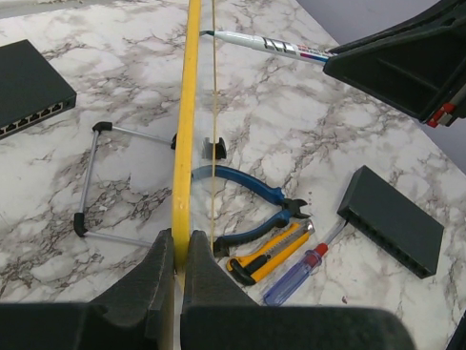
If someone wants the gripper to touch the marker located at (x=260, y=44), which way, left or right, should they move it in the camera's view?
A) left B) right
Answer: B
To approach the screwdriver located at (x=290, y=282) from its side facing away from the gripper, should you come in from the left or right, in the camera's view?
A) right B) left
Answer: A
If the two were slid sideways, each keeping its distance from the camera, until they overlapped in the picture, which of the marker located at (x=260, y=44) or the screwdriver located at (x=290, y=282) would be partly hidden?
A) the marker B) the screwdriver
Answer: B
